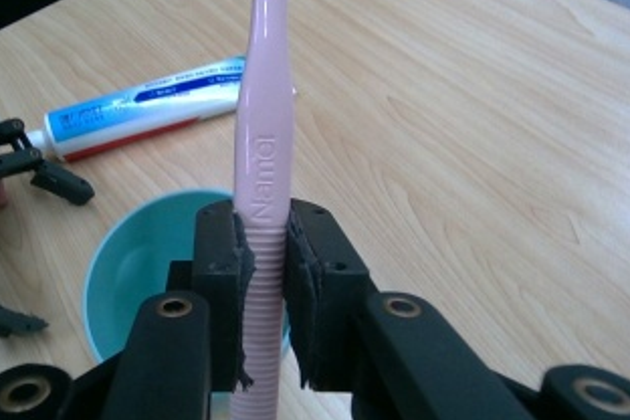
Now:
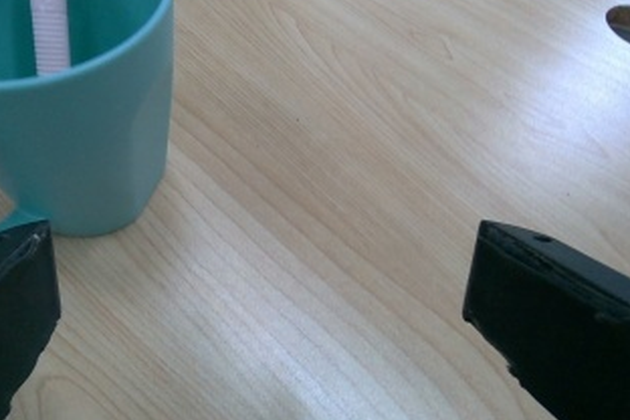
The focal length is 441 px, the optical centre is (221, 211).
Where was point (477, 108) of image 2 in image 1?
[605, 308]
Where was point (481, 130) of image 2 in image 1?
[609, 338]
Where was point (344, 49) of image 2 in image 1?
[456, 229]
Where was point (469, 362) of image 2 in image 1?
out of view
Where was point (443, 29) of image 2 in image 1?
[569, 203]
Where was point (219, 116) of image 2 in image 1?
hidden
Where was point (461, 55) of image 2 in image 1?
[589, 238]
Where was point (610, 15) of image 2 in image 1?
out of view
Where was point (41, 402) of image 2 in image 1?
out of view
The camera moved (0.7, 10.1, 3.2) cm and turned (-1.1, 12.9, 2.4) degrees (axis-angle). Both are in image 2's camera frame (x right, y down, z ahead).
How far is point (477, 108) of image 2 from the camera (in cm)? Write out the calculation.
In image 1: (605, 308)
Lens distortion: small
With the camera's turn undone = (605, 308) rotated by (1.1, -12.9, -2.4) degrees = (459, 274)
Parallax in y = 274 - 108 = 166 px
Pixels from centre = 274 - 211 = 63 px
Depth = (focal length * move down - pixels from centre * move ahead) / parallax = (441 * 10.1 - 63 * 3.2) / 166 = (4454.1 - 201.6) / 166 = 4252.5 / 166 = 25.6 cm
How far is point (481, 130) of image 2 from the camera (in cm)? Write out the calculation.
In image 1: (609, 338)
Lens distortion: small
With the camera's turn undone = (609, 338) rotated by (1.1, -12.9, -2.4) degrees = (462, 299)
Parallax in y = 299 - 130 = 169 px
Pixels from centre = 299 - 211 = 88 px
Depth = (focal length * move down - pixels from centre * move ahead) / parallax = (441 * 10.1 - 88 * 3.2) / 169 = (4454.1 - 281.6) / 169 = 4172.5 / 169 = 24.7 cm
